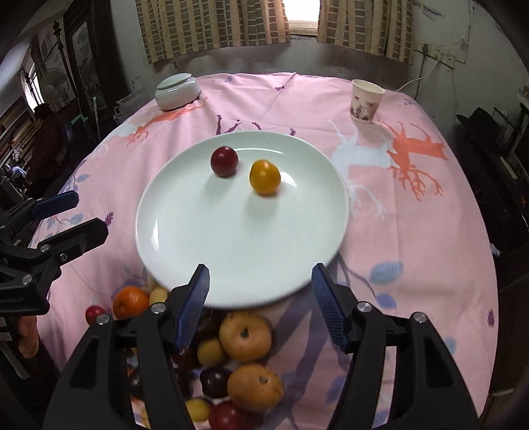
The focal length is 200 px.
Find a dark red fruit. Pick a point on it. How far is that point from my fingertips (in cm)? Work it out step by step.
Where the fingertips would meet: pixel (263, 272), depth ≈ 12.9 cm
Dark red fruit: pixel (224, 161), depth ≈ 26.3 cm
Forward = object depth - fingertip depth = 26.3 - 12.9 = 13.4 cm
Right of the fingertips ≈ -5.1 cm
Down from the fingertips ≈ -11.0 cm
Distance = √(forward² + right² + down²) = √(13.4² + (-5.1)² + (-11.0)²) = 18.1 cm
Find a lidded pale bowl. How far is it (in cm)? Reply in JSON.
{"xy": [178, 90], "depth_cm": 45.1}
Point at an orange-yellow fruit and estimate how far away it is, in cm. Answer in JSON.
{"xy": [264, 177], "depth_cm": 23.8}
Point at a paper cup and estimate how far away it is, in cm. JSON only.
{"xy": [365, 101], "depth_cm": 31.7}
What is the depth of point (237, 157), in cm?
27.2
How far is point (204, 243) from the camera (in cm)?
22.5
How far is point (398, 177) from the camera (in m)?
0.258
